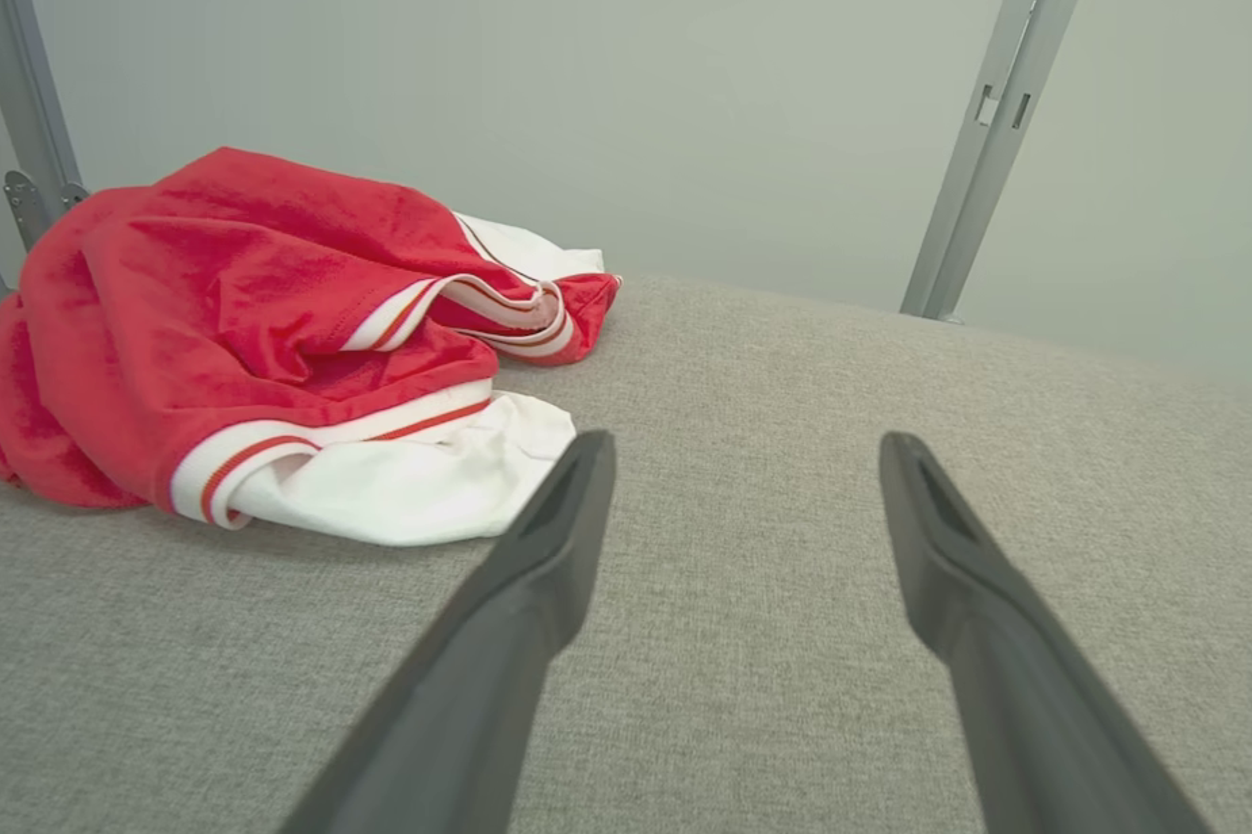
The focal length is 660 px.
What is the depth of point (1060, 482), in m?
0.310
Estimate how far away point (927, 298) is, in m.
0.816
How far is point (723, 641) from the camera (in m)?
0.212
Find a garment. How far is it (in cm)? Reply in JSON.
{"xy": [230, 362], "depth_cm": 22.9}
